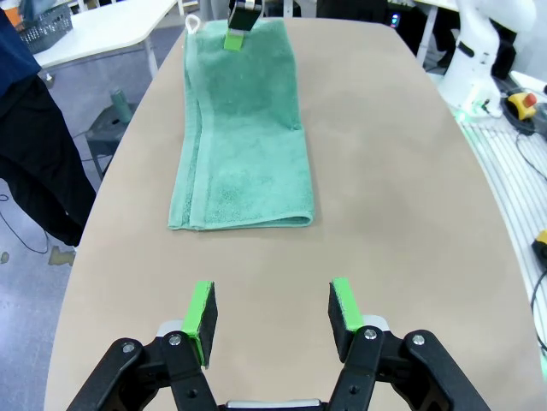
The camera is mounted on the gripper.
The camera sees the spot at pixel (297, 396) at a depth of 26.1 cm.
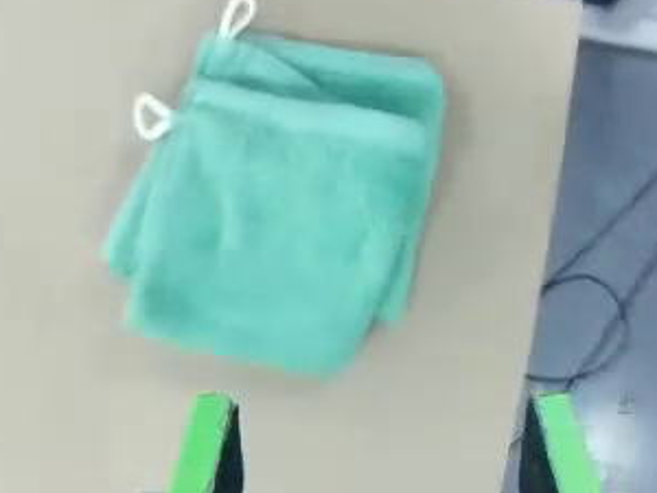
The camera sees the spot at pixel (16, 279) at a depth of 57.2 cm.
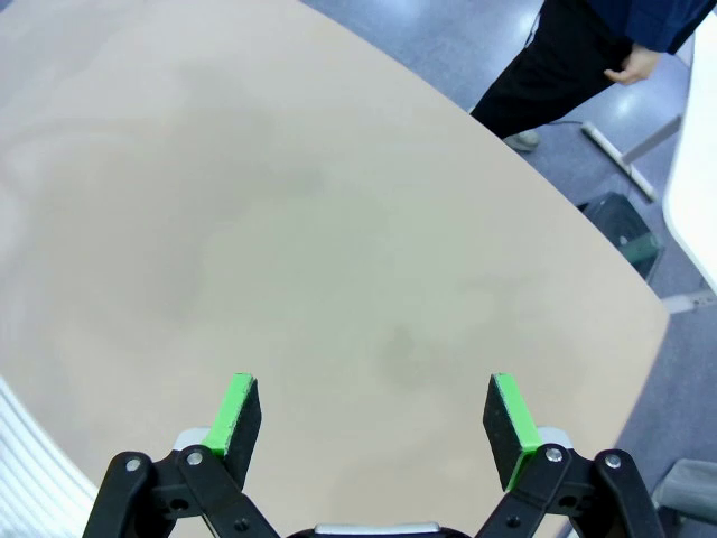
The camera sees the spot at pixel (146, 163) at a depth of 38.8 cm.
